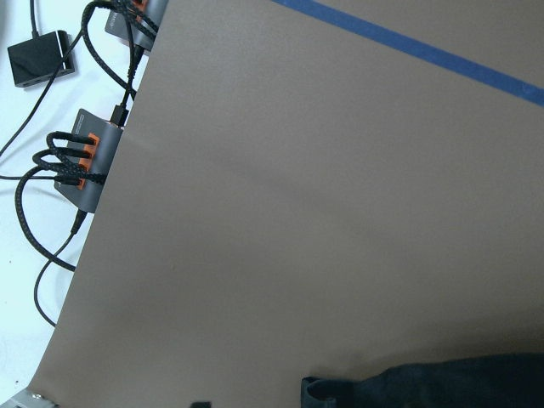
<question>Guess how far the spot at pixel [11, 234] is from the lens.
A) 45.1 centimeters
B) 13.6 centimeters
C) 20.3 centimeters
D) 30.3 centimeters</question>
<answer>A) 45.1 centimeters</answer>
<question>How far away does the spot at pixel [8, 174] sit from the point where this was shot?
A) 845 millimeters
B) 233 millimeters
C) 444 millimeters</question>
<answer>C) 444 millimeters</answer>
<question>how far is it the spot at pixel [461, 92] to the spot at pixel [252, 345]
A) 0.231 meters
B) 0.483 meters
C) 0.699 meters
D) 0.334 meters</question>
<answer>A) 0.231 meters</answer>
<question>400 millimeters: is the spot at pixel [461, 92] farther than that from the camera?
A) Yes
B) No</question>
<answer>B) No</answer>
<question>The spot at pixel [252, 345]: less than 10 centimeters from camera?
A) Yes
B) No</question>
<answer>B) No</answer>
